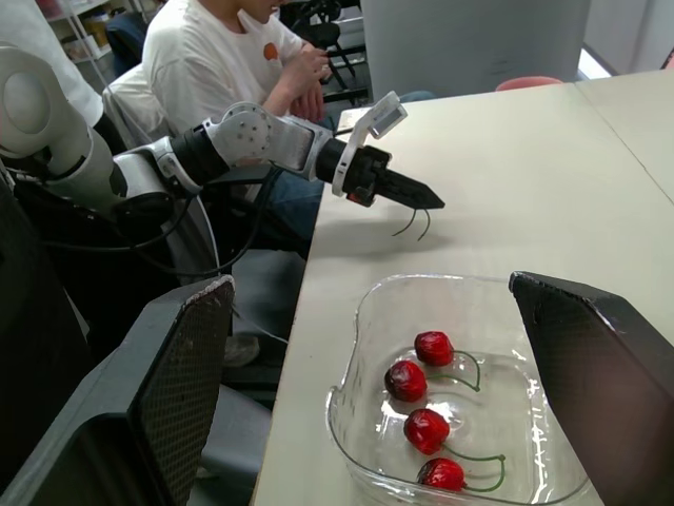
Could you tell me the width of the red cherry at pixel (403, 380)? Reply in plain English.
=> To fit around the red cherry at pixel (403, 380), the fingers should spread 31 millimeters.
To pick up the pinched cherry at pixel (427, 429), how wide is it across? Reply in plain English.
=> In reality, the pinched cherry at pixel (427, 429) is 28 millimeters wide.
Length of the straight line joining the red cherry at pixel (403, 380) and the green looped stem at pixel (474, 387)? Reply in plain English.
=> As the crow flies, the red cherry at pixel (403, 380) to the green looped stem at pixel (474, 387) is 57 millimeters.
